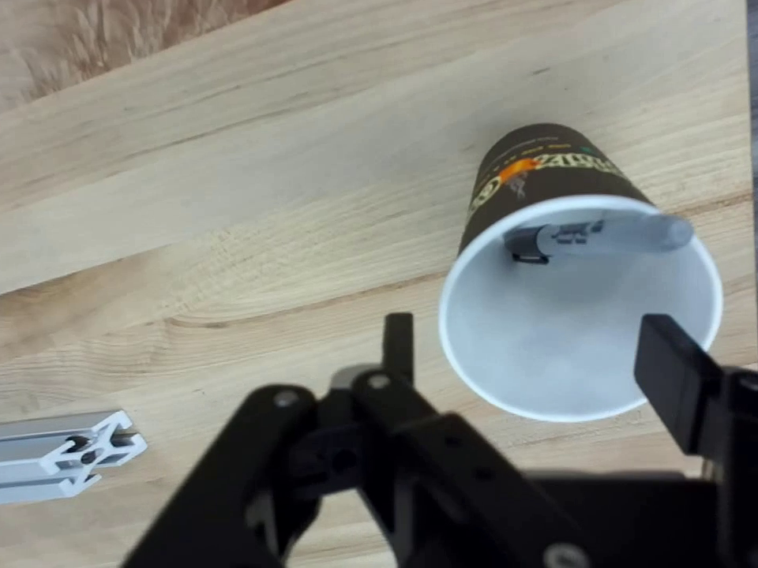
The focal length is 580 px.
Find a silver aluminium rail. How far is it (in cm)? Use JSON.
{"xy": [18, 461], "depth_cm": 36.0}
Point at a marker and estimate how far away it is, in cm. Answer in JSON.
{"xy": [602, 236], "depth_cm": 18.4}
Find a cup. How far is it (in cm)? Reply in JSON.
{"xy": [553, 170], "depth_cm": 19.6}
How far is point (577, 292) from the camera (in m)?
0.252
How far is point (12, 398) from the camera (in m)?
0.381
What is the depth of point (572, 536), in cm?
7.3
